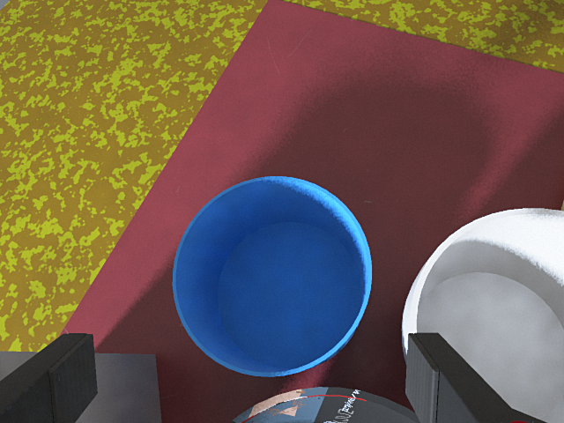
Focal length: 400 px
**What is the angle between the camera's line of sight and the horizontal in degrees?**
68°

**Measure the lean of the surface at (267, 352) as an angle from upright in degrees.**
90°

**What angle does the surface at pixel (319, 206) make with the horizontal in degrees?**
90°

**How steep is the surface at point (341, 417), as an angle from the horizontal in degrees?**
65°

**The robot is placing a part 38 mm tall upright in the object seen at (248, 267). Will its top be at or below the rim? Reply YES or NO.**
YES

